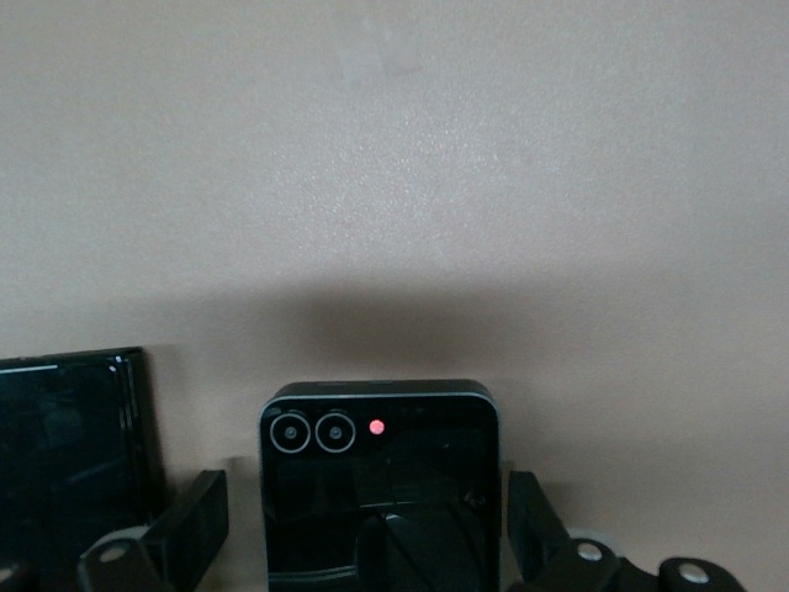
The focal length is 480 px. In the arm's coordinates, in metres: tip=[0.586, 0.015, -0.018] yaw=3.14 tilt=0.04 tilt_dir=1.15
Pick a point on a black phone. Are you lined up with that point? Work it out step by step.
Black phone: at (382, 471)
Spot straight below the gripper: (368, 482)
Error right in the image ≈ 0.007 m
Error up in the image ≈ 0.016 m
Image right, in the arm's axes = (cos(yaw), sin(yaw)) = (cos(3.14), sin(3.14)) = (-1.000, 0.002)
Image up, in the arm's axes = (-sin(yaw), cos(yaw)) = (-0.002, -1.000)
Move = error right × image right + error up × image up = 0.007 × (-1.000, 0.002) + 0.016 × (-0.002, -1.000) = (-0.007, -0.016) m
Goal = tip + move = (0.586, 0.015) + (-0.007, -0.016) = (0.579, -0.001) m
Distance to move = √((-0.007)² + (-0.016)²) = 0.017 m
Lined up (within 0.02 m)? 0.017 < 0.02, so yes
